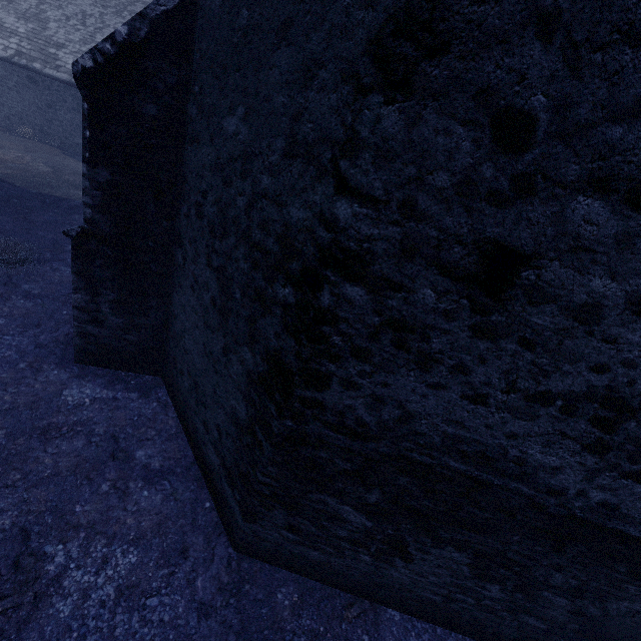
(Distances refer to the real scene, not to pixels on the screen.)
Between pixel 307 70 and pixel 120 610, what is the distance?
4748 millimetres

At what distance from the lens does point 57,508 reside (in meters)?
3.51

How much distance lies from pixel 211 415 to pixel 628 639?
18.3ft

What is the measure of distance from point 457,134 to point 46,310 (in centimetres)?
729

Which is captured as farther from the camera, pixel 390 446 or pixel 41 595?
pixel 41 595

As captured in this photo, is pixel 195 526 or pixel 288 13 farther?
pixel 195 526

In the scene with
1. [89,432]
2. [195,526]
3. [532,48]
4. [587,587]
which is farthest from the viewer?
[89,432]

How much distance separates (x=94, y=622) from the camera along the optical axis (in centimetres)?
289

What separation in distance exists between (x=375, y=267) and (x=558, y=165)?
3.28 ft

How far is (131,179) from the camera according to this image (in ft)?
12.7

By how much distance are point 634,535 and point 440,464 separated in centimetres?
157

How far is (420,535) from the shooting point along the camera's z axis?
2934 mm

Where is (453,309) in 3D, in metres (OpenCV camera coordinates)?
(0.81, -0.06, 1.95)

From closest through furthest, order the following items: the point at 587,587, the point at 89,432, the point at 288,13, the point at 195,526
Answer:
the point at 288,13
the point at 587,587
the point at 195,526
the point at 89,432

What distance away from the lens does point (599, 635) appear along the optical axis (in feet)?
12.6

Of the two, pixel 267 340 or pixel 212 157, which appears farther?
pixel 212 157

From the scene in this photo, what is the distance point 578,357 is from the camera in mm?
1926

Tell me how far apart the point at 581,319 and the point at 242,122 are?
2822 millimetres

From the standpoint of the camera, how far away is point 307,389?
244 cm

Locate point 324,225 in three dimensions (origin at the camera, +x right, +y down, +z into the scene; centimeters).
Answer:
(2, -60, 203)

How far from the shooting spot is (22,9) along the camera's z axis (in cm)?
1502

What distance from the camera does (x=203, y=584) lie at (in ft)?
11.0

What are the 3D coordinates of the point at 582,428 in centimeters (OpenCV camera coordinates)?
(174, 71, 213)
